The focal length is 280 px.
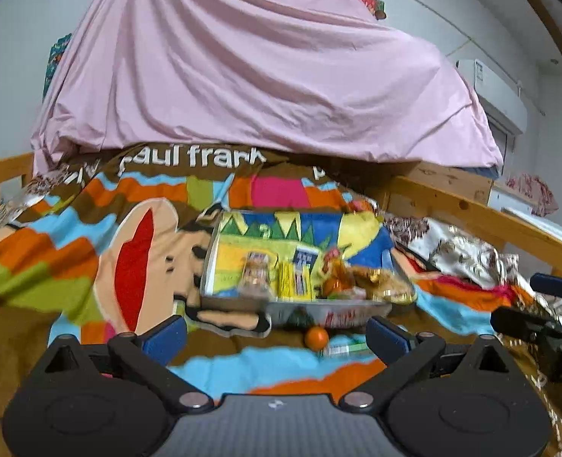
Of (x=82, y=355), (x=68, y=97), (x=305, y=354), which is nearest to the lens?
(x=82, y=355)

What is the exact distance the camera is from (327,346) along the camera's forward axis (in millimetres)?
328

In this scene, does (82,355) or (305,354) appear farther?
(305,354)

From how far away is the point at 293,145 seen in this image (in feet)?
2.45

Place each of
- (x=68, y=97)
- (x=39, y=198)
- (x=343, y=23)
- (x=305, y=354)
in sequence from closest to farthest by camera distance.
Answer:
1. (x=305, y=354)
2. (x=39, y=198)
3. (x=68, y=97)
4. (x=343, y=23)

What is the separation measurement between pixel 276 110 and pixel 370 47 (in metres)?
0.36

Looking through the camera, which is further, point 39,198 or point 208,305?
point 39,198

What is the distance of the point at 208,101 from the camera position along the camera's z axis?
0.72 meters

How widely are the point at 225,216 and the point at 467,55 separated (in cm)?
178.6

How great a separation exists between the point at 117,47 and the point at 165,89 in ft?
0.94

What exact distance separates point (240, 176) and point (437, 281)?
46.7 cm

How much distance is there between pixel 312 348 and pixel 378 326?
0.771 ft

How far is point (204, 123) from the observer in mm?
708

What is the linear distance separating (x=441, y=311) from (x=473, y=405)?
1.350 feet

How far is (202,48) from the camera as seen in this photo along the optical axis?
2.314 ft

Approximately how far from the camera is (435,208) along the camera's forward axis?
2.169ft

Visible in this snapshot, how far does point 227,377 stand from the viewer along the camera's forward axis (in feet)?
0.84

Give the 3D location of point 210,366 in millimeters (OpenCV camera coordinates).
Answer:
(-75, 146, 266)

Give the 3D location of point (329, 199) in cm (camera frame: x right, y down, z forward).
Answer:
(11.7, -7.2, 67.8)

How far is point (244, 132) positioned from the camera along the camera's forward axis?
2.385 feet

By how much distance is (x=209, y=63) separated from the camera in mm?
713

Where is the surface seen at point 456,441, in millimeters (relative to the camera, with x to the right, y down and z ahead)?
(35, 41, 35)

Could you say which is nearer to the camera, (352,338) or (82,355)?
(82,355)
